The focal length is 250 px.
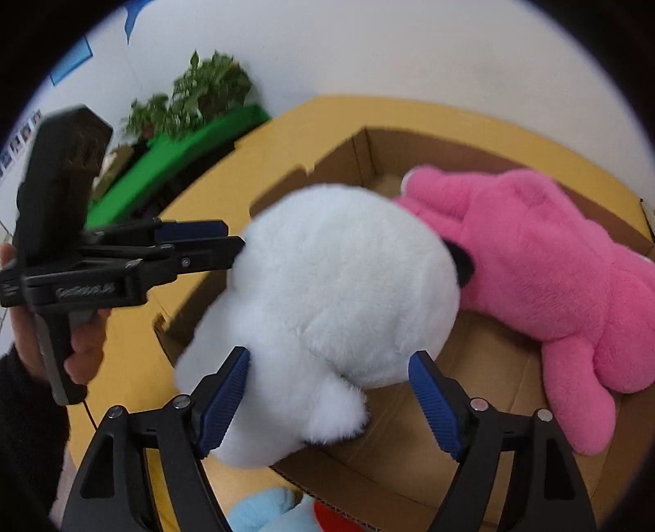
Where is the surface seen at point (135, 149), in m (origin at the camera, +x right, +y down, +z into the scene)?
(-1.111, -0.757, 0.972)

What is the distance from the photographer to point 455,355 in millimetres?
197

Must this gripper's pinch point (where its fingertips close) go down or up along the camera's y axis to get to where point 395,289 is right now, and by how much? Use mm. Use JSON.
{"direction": "up", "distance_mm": 33}

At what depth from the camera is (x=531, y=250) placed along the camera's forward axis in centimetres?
12.9

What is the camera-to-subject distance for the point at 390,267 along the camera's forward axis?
129 millimetres

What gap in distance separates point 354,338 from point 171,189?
1044 millimetres

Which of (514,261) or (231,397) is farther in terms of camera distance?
(514,261)

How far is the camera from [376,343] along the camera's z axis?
0.129 metres

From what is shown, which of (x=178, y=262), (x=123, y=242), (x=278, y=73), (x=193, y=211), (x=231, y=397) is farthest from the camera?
(x=278, y=73)

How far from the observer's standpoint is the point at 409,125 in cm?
46.8

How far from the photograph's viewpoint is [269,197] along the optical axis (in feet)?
0.760

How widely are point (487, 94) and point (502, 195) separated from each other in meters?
0.583

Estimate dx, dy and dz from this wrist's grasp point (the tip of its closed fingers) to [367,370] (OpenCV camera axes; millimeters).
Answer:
(20, 12, 3)

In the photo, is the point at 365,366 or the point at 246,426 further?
the point at 365,366

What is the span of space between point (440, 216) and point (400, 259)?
0.114 meters

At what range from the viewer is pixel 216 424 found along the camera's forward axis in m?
0.073

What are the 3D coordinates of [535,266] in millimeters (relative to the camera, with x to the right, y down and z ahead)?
(139, -11, 129)

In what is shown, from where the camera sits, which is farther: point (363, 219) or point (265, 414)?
point (363, 219)

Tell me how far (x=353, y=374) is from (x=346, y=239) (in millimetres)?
74

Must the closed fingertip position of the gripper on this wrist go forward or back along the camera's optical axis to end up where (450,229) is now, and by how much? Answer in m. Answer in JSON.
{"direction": "forward", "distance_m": 0.064}

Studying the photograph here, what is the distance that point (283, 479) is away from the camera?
172 millimetres

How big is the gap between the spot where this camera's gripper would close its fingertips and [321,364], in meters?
0.010

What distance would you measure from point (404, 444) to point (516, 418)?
13.8cm

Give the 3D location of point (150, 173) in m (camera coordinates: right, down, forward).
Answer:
(-0.728, -0.440, 0.763)

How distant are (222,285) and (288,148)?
0.405 meters

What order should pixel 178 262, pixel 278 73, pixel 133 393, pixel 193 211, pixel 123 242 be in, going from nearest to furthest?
pixel 178 262 → pixel 123 242 → pixel 133 393 → pixel 193 211 → pixel 278 73

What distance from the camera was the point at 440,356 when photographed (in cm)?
20.1
